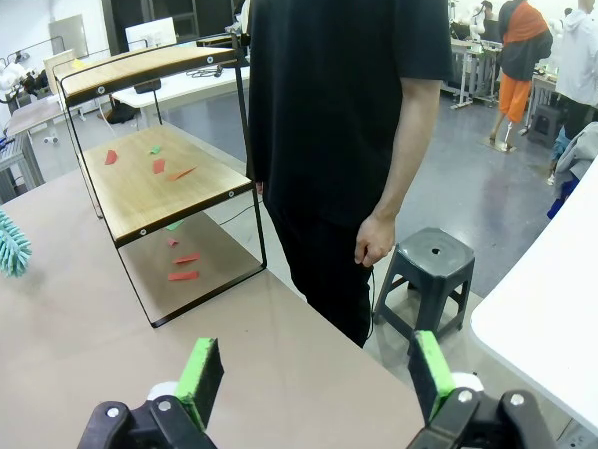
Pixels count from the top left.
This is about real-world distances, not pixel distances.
Point 76,8 and point 515,105 sit about 20.1 ft from each other.
The distance of point 52,264 from point 490,140 is about 11.4 ft.
Of point 482,84 and point 371,390, the shallower in depth is point 371,390.
Point 490,140 has a depth from the camera of 10.0 ft.
The distance separating point 371,390 and point 434,317 is roughly 3.1 ft.
Between point 52,264 and point 434,317, the one that comes first in depth is point 52,264.
